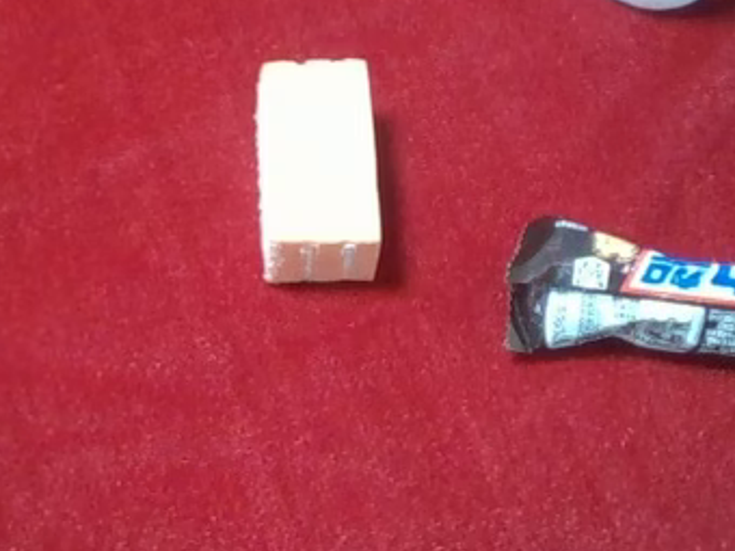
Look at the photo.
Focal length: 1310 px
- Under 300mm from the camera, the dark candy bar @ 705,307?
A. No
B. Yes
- A.
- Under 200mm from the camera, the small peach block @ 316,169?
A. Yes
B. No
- B.
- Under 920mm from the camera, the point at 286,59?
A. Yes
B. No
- A.
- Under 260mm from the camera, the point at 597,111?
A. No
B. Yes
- A.
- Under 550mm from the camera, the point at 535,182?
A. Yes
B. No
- A.
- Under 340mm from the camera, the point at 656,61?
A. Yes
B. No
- B.
